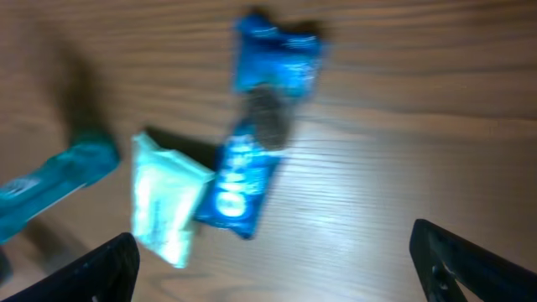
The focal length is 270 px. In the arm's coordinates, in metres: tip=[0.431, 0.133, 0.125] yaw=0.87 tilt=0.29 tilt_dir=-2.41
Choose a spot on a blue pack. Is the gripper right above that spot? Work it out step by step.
Blue pack: pixel (280, 54)
Going straight down, the gripper lands at: (316, 131)
Gap right in the image ≈ -0.026 m
Gap up in the image ≈ 0.058 m
Image right, in the arm's axes = (cos(yaw), sin(yaw)) = (cos(0.87), sin(0.87)) = (0.645, 0.764)
Image up, in the arm's axes = (-sin(yaw), cos(yaw)) = (-0.764, 0.645)
Move = gap right × image right + gap up × image up = -0.026 × (0.645, 0.764) + 0.058 × (-0.764, 0.645) = (-0.061, 0.018) m
Goal = tip + move = (0.431, 0.133) + (-0.061, 0.018) = (0.370, 0.151) m
Distance to move = √((-0.061)² + 0.018²) = 0.064 m
Lined up (within 0.02 m)? 0.064 ≥ 0.02, so no
